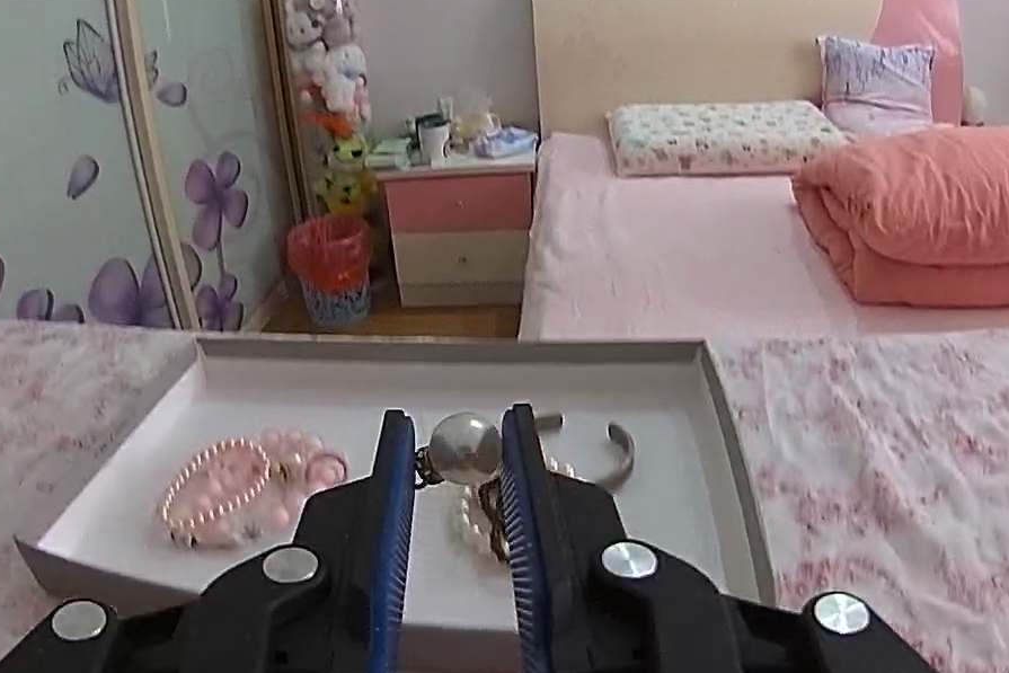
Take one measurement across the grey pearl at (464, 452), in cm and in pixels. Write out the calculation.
Actual size ≈ 1.3 cm
Endpoints: (455, 482), (476, 414)
Apparent size = √((476 - 455)² + (482 - 414)²) = 71 px
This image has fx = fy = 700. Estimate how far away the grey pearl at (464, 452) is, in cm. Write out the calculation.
Distance = focal length × actual size / apparent size = 700 × 1.3 / 71 = 12.8 cm
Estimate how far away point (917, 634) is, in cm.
20.4
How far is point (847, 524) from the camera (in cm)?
27.1
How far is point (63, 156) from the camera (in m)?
1.30
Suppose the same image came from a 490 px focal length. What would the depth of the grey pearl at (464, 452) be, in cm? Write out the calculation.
Distance = focal length × actual size / apparent size = 490 × 1.3 / 71 = 9.0 cm
